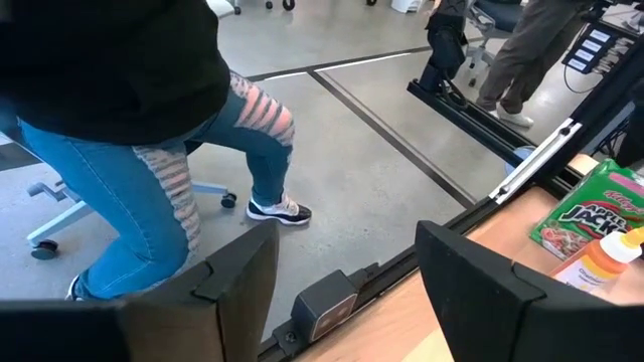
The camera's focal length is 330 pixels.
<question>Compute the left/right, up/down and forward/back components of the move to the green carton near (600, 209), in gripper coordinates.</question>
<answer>Right: 295 mm; down: 100 mm; forward: 226 mm.</answer>
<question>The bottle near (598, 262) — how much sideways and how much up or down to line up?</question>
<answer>Right: 263 mm; down: 133 mm.</answer>
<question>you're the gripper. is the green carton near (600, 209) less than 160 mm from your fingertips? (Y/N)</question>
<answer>N.</answer>
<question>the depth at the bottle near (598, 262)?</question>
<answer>Roughly 320 mm.</answer>
